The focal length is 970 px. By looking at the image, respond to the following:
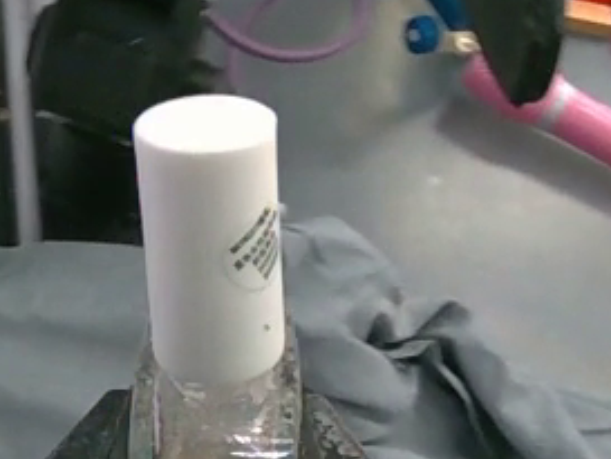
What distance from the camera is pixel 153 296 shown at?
108 millimetres

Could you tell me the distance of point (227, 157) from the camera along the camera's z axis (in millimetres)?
98

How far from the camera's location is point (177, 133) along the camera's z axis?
0.099 meters

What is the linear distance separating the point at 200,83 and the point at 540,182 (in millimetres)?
313

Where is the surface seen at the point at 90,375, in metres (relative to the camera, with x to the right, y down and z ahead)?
(-0.097, 0.065, 0.422)

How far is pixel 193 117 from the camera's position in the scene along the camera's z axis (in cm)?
10.2

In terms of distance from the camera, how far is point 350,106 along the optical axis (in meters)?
0.669

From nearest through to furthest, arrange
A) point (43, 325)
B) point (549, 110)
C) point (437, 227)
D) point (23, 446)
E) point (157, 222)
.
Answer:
1. point (157, 222)
2. point (23, 446)
3. point (43, 325)
4. point (437, 227)
5. point (549, 110)

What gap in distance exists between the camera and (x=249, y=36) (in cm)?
68.5

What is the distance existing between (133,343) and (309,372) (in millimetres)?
86

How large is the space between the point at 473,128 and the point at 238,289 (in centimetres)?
60.7

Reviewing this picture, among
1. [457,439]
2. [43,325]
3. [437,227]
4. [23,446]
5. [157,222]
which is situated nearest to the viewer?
[157,222]

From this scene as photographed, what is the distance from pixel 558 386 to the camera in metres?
0.565

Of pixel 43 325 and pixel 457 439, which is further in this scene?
pixel 457 439

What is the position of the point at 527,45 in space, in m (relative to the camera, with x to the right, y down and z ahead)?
(0.028, -0.023, 0.125)

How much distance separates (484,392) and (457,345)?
0.083 feet

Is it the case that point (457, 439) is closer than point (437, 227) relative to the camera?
Yes

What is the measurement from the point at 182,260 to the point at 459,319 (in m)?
0.377

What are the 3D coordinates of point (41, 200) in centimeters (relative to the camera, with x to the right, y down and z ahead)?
(-14.5, -1.6, 51.8)

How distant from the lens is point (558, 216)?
2.170 feet

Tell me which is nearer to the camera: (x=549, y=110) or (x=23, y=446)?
(x=23, y=446)

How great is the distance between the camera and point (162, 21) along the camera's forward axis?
436mm

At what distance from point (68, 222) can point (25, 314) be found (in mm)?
88
